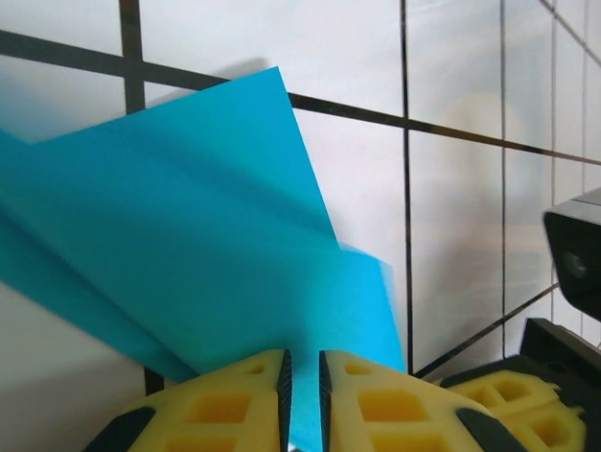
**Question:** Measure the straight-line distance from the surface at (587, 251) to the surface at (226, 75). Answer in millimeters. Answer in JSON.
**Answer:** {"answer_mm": 133}

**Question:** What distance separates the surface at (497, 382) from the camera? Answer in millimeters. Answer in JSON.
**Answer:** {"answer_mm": 139}

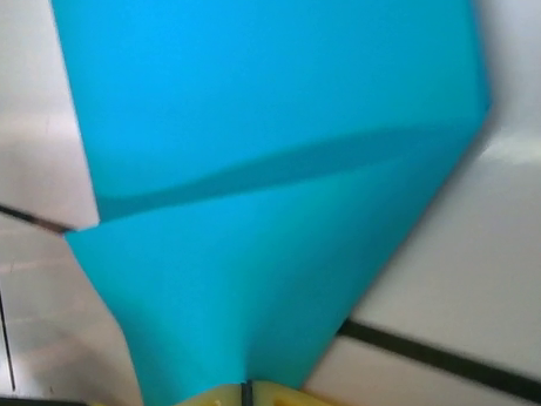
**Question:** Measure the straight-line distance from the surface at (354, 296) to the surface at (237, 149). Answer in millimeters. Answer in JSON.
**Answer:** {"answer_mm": 33}

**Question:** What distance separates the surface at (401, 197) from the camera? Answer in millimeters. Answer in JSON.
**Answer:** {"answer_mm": 65}

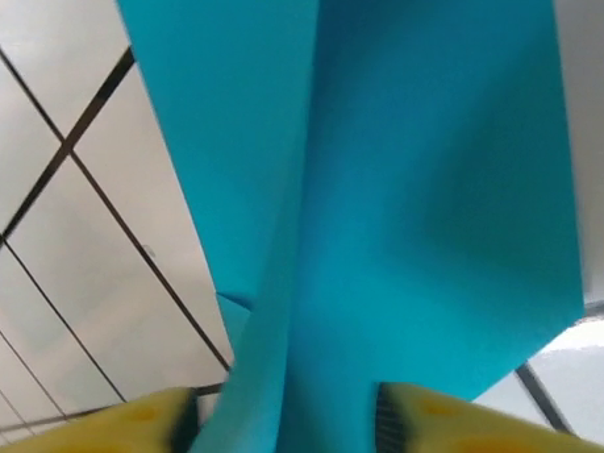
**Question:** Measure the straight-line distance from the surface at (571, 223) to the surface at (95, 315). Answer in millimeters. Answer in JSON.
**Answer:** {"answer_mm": 192}

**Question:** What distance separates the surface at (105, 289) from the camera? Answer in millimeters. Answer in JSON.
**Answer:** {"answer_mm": 204}

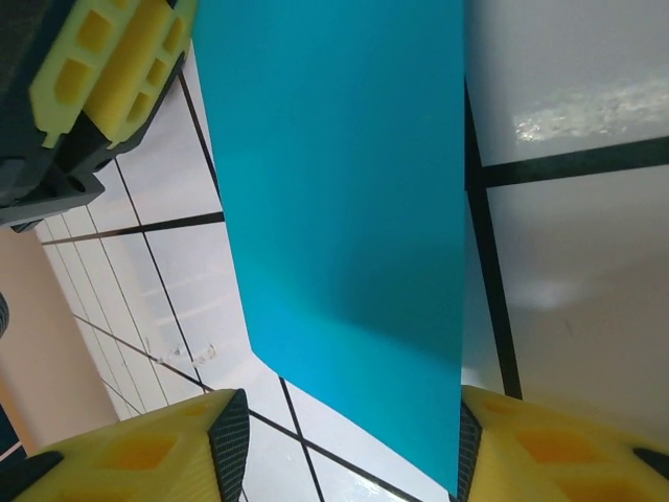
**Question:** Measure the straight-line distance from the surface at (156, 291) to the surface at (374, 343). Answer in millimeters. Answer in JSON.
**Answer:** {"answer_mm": 187}

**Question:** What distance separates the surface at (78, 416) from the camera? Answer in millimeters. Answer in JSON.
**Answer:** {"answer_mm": 591}

